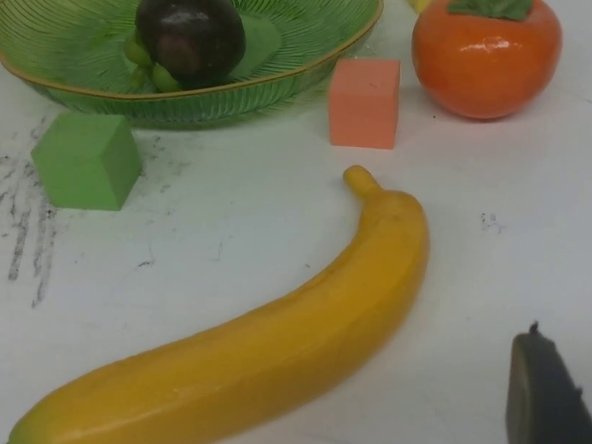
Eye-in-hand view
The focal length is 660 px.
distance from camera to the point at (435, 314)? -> 26.9 cm
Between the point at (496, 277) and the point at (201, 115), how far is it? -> 18.0 cm
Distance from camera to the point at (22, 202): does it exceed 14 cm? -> yes
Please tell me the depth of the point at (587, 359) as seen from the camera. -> 24.6 cm
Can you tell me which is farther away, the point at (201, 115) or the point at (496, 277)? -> the point at (201, 115)
